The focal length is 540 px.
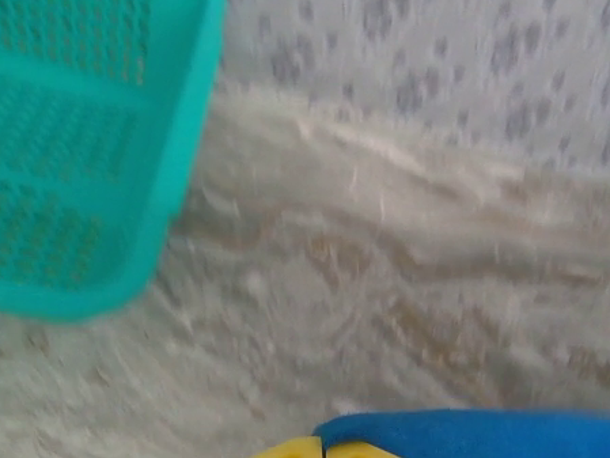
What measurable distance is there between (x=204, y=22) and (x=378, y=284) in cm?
21.4

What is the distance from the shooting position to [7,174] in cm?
35.9

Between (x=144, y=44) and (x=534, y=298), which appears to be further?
(x=534, y=298)

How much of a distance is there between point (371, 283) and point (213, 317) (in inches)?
4.79

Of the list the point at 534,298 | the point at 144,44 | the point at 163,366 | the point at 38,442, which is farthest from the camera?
the point at 534,298

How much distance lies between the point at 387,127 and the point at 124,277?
0.327 metres

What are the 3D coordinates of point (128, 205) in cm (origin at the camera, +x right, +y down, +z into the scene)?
(-12.1, -1.5, 37.0)

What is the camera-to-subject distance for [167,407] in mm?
309

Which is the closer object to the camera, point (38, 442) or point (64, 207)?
point (38, 442)

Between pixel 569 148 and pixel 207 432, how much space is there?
1.481 ft

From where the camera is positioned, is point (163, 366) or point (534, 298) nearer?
point (163, 366)

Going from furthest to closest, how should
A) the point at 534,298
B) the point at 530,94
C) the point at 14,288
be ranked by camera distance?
the point at 530,94 → the point at 534,298 → the point at 14,288

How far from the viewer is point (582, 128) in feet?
1.705

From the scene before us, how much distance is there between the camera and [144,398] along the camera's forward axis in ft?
1.012

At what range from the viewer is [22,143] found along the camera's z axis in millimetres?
375

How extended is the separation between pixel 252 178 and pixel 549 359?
0.272 meters

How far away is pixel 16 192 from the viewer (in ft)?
1.162

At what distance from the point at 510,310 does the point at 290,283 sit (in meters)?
0.183

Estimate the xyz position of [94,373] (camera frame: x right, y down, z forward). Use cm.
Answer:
(-12.4, 8.5, 30.9)

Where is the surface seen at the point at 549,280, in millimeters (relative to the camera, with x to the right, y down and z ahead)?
(211, 44, 451)

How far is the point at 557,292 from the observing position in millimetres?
446

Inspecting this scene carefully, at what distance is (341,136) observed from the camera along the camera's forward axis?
1.555 feet

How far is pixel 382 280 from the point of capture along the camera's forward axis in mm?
403
